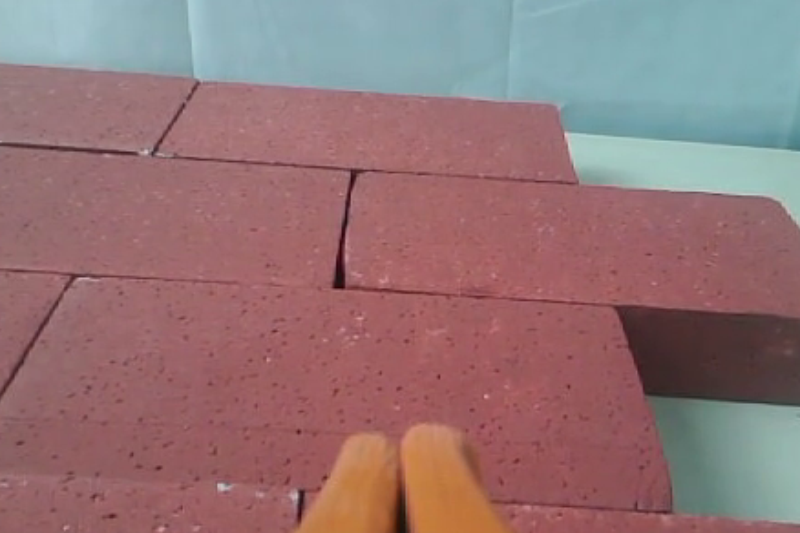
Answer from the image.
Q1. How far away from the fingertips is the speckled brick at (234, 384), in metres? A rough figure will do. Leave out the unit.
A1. 0.23

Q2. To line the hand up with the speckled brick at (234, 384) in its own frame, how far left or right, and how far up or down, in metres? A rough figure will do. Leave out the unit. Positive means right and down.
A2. [-0.06, 0.09]

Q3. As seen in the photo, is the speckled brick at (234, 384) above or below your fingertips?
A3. above

